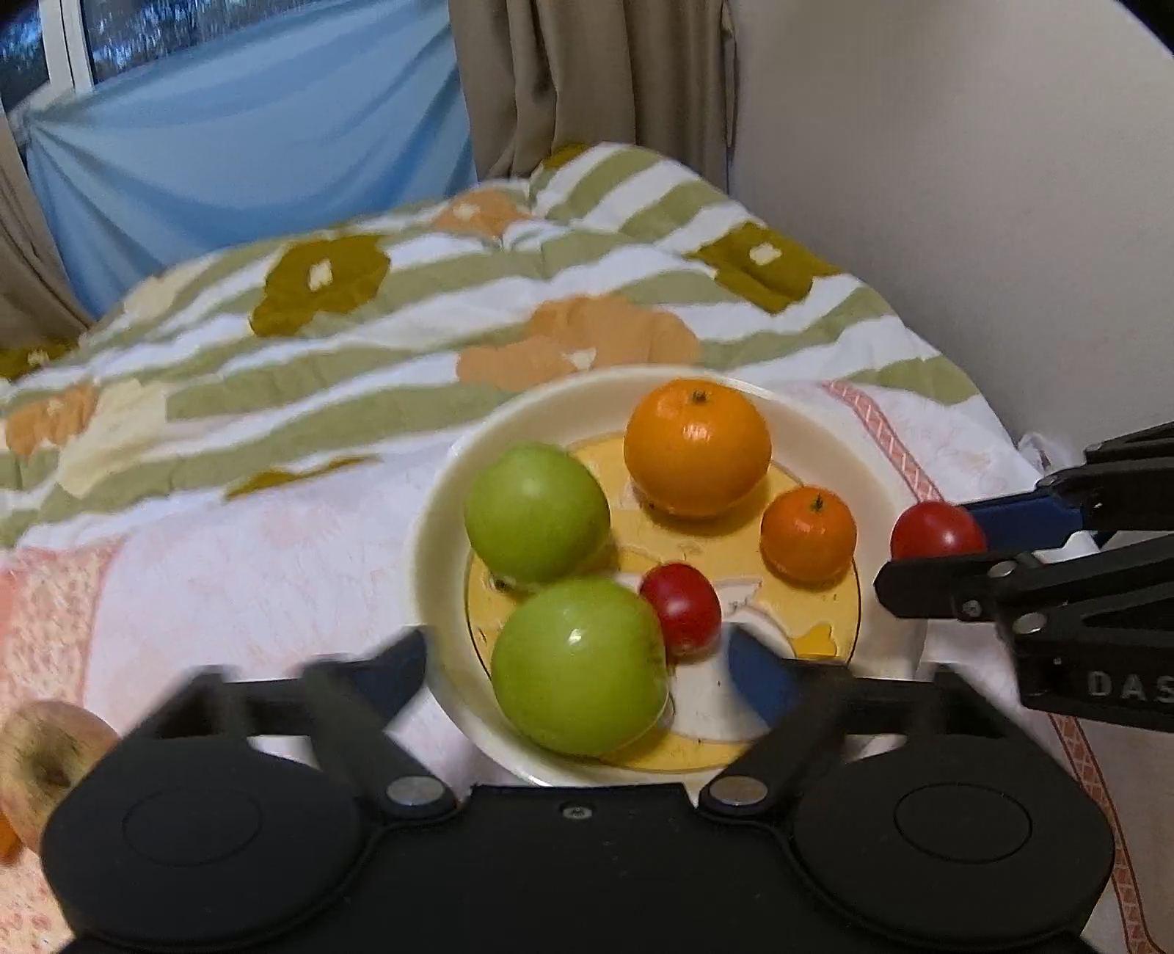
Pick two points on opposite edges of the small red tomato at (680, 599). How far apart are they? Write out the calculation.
Physical span ≈ 3.4 cm
Opposite edges: (664, 564), (704, 650)
Span in pixels = √((704 − 664)² + (650 − 564)²) = 95 px
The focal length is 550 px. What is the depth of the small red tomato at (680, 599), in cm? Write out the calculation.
Distance = focal length × physical span ÷ span in pixels = 550 × 3.4 ÷ 95 = 19.7 cm
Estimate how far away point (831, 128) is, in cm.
79.0
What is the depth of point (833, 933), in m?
0.037
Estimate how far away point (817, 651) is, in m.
0.191
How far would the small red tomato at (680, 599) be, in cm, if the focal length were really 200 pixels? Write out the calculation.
Distance = focal length × physical span ÷ span in pixels = 200 × 3.4 ÷ 95 = 7.2 cm
